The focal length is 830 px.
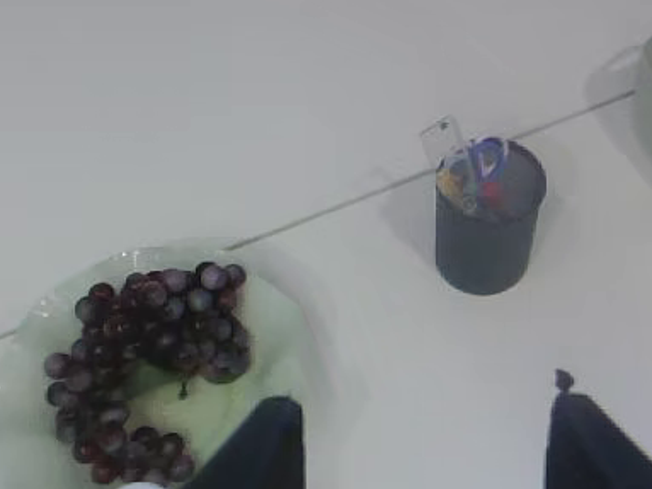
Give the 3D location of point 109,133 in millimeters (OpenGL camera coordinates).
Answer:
(-202, 104, -814)

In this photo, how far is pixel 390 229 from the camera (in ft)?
2.367

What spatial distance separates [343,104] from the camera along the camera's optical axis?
0.808m

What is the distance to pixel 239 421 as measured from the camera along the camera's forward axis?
63.6 centimetres

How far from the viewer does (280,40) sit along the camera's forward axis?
864 millimetres

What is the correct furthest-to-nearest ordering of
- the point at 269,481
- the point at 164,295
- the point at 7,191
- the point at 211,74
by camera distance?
the point at 211,74 → the point at 7,191 → the point at 164,295 → the point at 269,481

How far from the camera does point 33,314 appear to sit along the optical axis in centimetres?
64.6

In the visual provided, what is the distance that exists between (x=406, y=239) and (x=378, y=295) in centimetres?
6.0

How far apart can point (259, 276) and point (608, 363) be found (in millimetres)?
291

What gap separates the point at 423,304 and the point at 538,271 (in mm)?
101

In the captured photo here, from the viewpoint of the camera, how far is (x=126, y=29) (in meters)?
0.891

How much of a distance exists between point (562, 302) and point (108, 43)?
52.9 centimetres

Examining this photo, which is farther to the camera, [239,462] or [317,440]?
[317,440]

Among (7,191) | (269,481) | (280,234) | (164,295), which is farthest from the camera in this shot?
(7,191)

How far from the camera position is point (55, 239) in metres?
0.751

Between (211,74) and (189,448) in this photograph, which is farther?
(211,74)

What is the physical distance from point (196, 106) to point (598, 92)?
15.26 inches

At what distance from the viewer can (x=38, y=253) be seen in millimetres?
744

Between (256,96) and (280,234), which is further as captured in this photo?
(256,96)

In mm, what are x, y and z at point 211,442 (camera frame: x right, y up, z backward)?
(-83, -145, -630)

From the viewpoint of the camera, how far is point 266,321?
2.119 ft

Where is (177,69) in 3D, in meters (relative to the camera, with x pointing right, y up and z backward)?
(-0.146, 0.175, -0.853)

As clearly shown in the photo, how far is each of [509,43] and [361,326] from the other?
35.1 centimetres
